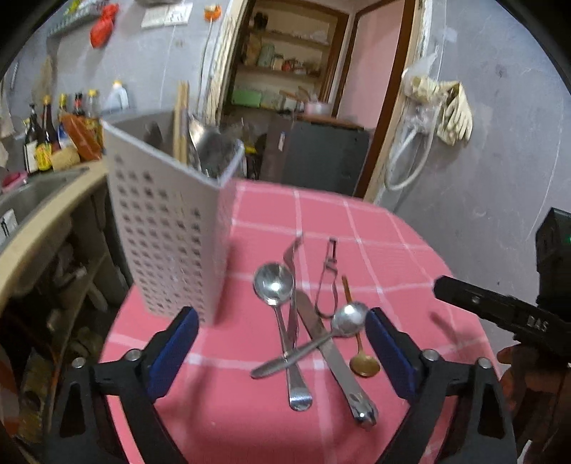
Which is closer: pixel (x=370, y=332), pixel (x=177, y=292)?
pixel (x=370, y=332)
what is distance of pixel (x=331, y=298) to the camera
24.2 cm
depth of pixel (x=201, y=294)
16.0 cm
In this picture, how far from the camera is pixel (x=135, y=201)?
10.6 cm
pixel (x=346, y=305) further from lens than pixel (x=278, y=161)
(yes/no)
no
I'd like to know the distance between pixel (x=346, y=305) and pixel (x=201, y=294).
14.4 cm
